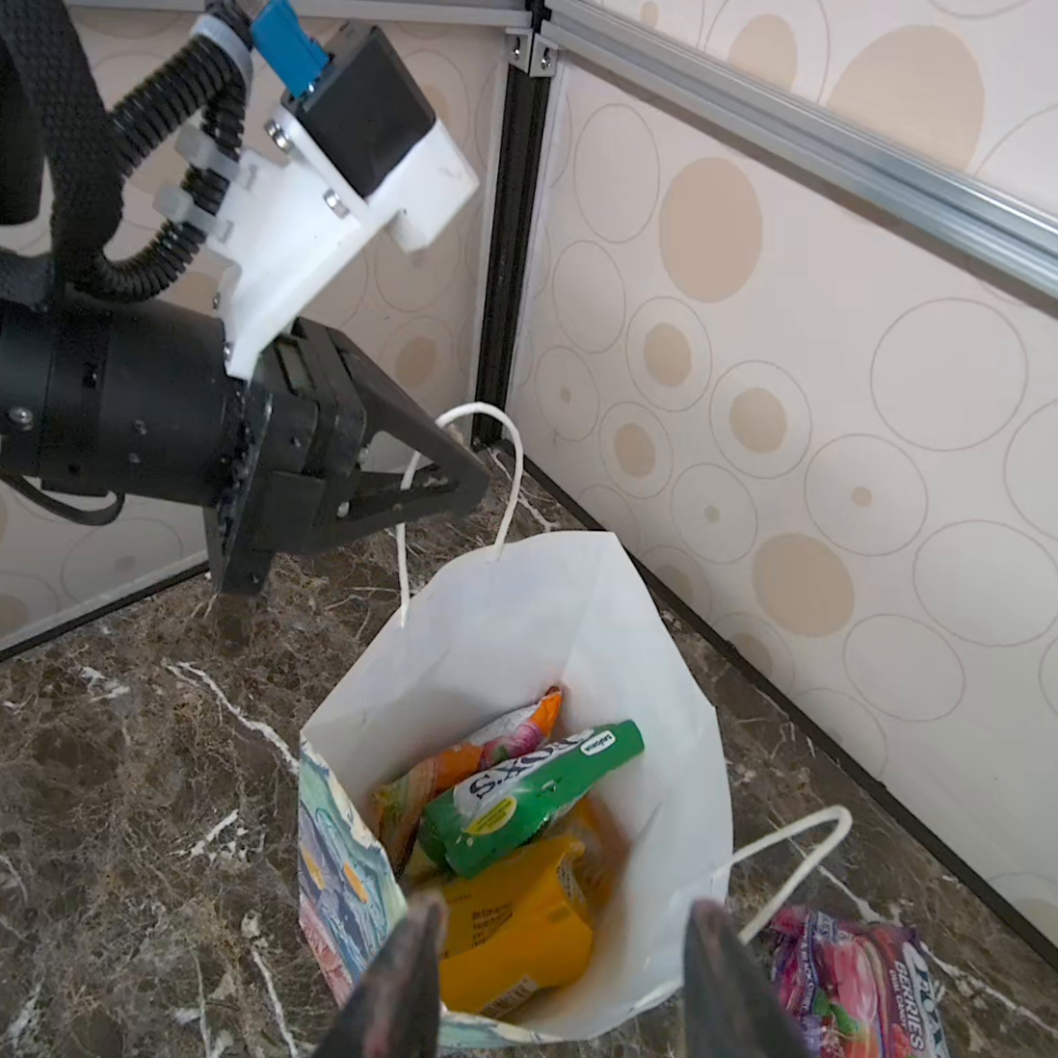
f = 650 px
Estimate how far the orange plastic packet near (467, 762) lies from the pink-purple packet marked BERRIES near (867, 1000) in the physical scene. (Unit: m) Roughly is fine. 0.32 metres
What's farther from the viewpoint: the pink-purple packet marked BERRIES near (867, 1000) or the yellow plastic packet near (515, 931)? the pink-purple packet marked BERRIES
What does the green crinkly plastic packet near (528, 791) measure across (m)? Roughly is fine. 0.04 metres
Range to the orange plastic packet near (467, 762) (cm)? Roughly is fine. 42 centimetres
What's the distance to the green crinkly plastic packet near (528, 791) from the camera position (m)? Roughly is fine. 0.37 metres
